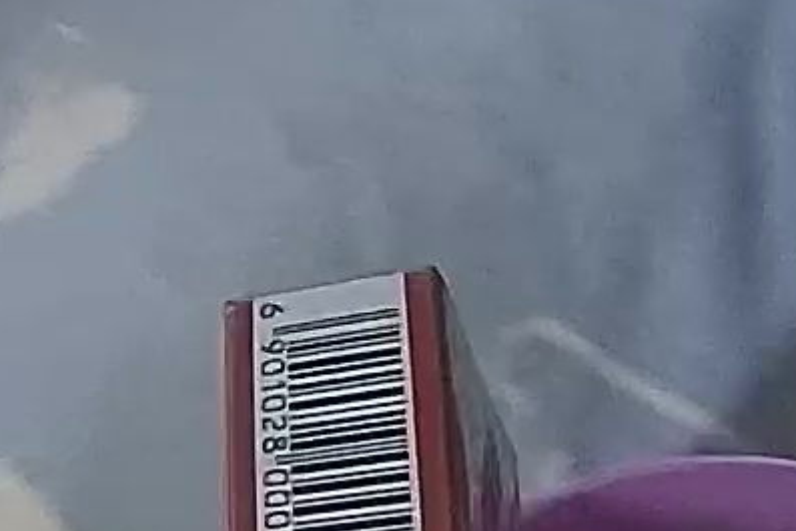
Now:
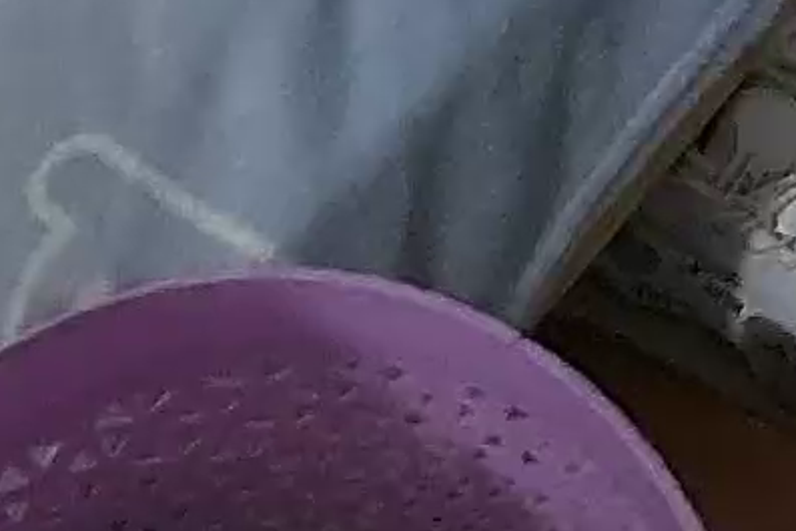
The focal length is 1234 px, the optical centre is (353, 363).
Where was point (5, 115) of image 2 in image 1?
[456, 300]
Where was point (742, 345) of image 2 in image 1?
out of view
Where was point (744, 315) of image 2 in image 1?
out of view
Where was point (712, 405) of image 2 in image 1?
out of view
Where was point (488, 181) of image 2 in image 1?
out of view
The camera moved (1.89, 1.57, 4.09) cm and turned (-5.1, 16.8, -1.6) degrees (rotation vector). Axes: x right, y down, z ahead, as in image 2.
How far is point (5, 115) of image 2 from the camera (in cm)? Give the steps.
Same point in image 1: (456, 300)
Lens distortion: too large to triangulate
Estimated depth ≈ 32.9 cm
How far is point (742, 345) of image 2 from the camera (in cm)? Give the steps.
Same point in image 1: out of view, so can't triangulate
Estimated depth ≈ 55.7 cm
